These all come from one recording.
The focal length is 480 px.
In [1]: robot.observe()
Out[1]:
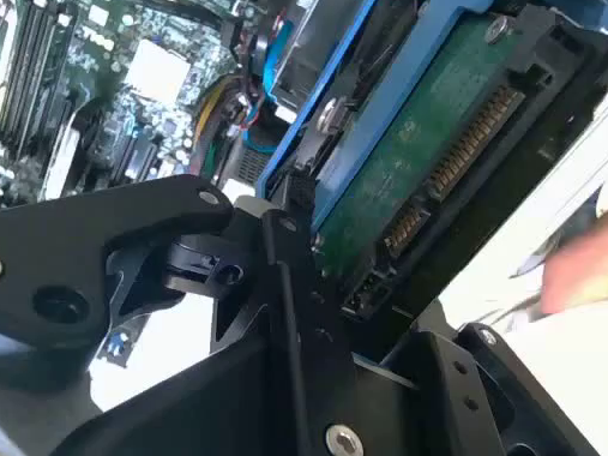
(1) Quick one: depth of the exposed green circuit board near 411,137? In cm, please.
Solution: Roughly 11.8 centimeters.
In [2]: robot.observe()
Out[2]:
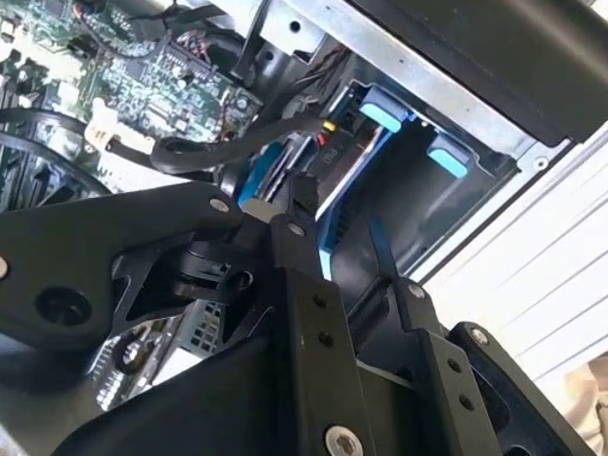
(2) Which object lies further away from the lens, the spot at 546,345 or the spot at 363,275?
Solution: That would be the spot at 546,345.
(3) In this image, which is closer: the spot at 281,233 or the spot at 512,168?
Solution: The spot at 281,233.
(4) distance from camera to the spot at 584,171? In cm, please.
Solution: 33.7 centimeters.
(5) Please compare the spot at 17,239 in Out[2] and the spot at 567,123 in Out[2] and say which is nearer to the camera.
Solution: The spot at 17,239 in Out[2], I think.
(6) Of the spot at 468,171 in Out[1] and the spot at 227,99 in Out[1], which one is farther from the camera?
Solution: I'd go with the spot at 227,99 in Out[1].
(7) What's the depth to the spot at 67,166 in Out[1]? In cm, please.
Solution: The spot at 67,166 in Out[1] sits about 39.0 centimeters away.
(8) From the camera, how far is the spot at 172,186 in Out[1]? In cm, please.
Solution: The spot at 172,186 in Out[1] sits about 10.5 centimeters away.
